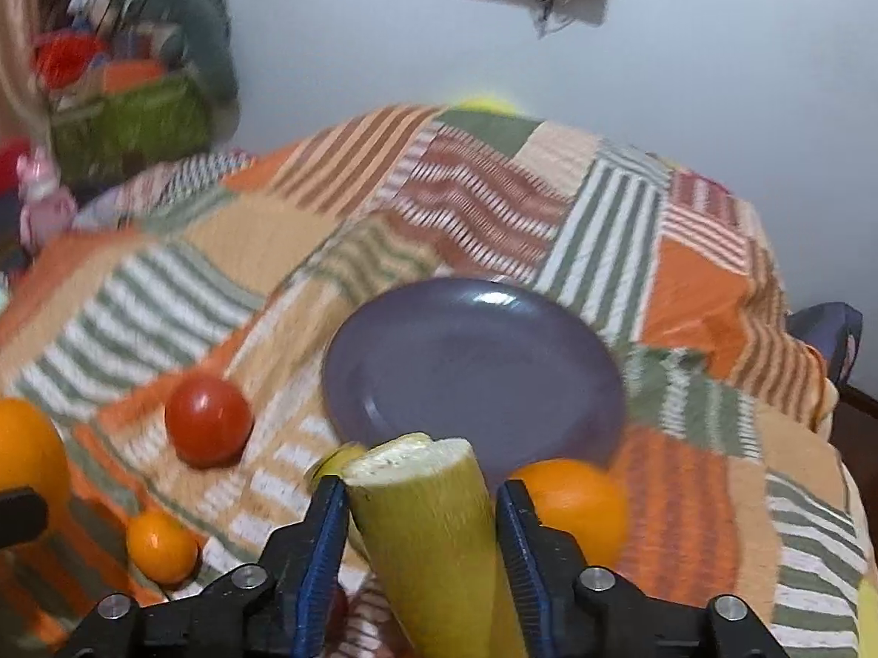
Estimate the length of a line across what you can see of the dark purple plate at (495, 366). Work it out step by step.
Actual size ≈ 19.2 cm
Edges: (336, 333), (621, 424)
Size in the image = √((621 - 336)² + (424 - 333)²) = 299 px
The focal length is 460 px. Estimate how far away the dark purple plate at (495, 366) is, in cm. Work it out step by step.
Distance = focal length · actual size / size in the image = 460 · 19.2 / 299 = 29.5 cm
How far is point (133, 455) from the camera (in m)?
0.23
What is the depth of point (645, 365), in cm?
31.0
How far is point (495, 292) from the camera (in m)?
0.34
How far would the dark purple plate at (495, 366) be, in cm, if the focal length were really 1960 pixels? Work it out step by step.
Distance = focal length · actual size / size in the image = 1960 · 19.2 / 299 = 125.9 cm
